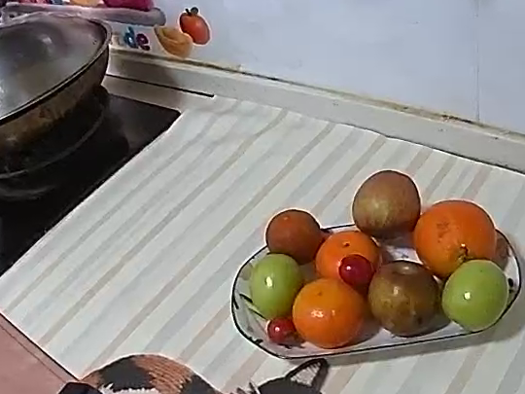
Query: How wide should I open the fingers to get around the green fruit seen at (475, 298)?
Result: About 5.6cm.
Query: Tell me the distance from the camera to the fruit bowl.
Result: About 53.3cm.
